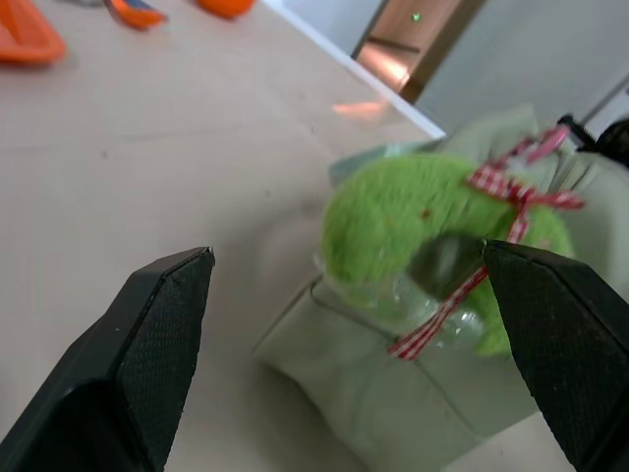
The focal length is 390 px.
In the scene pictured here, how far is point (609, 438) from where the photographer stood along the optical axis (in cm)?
6.1

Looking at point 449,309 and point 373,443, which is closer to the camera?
point 449,309

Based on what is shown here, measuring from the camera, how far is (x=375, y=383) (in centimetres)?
16.1

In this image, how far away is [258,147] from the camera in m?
0.353

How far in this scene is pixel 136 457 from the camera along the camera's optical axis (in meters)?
0.063

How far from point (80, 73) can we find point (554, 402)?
14.15 inches

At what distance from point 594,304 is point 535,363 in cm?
1.9

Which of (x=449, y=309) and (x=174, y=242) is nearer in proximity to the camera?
(x=449, y=309)

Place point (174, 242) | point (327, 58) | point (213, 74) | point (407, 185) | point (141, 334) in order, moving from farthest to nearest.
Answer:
point (327, 58)
point (213, 74)
point (174, 242)
point (407, 185)
point (141, 334)

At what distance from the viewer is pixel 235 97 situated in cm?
40.3

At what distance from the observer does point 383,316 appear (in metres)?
0.122

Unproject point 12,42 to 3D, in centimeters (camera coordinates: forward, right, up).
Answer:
(27.5, -21.9, 14.0)

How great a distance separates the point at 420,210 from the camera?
0.108m

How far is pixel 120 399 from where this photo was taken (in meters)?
0.057

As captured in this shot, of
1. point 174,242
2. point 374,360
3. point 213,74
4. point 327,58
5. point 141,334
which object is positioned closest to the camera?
point 141,334

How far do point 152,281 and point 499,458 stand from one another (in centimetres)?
23.8

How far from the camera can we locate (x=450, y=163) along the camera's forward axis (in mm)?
111

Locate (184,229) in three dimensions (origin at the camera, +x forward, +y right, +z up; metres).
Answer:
(0.234, -0.080, 0.004)

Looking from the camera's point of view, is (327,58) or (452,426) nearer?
(452,426)

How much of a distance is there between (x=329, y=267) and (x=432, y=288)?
1.32 inches

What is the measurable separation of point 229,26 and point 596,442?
643mm

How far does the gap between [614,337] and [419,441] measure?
0.128m

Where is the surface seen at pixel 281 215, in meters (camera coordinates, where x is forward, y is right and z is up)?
(0.294, -0.026, 0.016)
